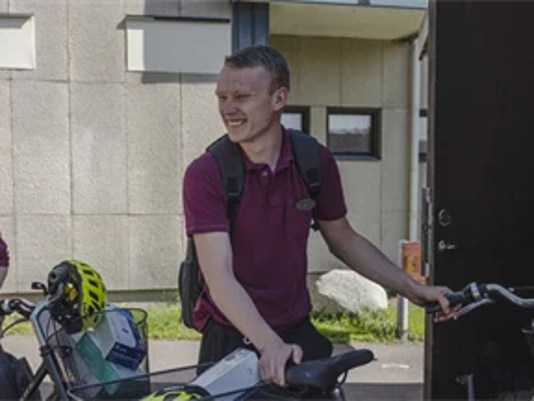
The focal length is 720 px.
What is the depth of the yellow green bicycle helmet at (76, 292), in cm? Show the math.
Edges: (75, 259), (75, 333)
Real span ≈ 24.0 cm
Apparent span = 333 - 259 = 74 px
Depth = focal length · real span / apparent span = 720 · 24.0 / 74 = 233.5 cm
